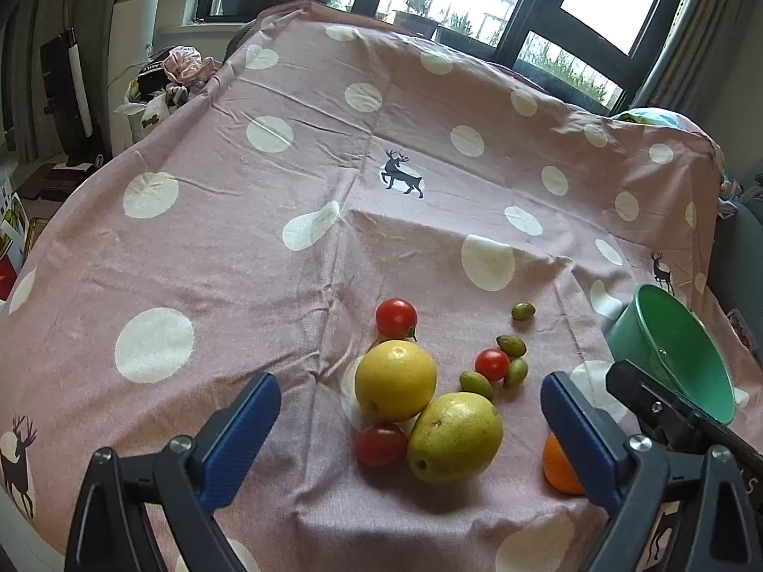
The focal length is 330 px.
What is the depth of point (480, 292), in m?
0.329
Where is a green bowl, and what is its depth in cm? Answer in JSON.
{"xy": [667, 323], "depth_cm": 34.5}
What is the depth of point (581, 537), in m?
0.155
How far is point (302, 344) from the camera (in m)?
0.194
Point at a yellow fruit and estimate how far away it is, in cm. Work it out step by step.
Location: (397, 376)
Edges: (354, 381), (436, 381)
Span in pixels = 436 - 354 = 82 px
Actual span ≈ 5.0 cm
Depth = focal length · actual span / span in pixels = 330 · 5.0 / 82 = 20.1 cm
